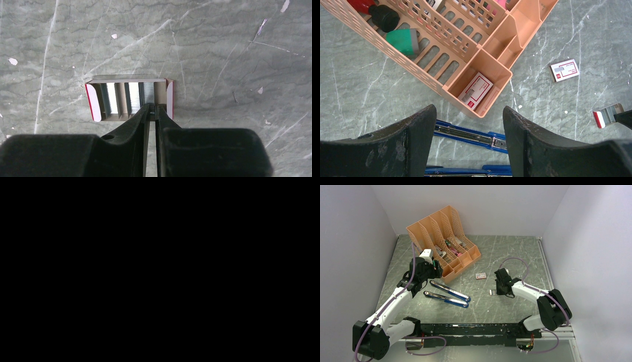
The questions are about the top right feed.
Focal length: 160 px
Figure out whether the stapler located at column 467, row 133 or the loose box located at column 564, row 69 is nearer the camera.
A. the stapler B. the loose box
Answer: A
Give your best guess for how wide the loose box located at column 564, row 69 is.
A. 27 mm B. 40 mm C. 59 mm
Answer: B
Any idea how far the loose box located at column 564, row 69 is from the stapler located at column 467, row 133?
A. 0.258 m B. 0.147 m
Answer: A
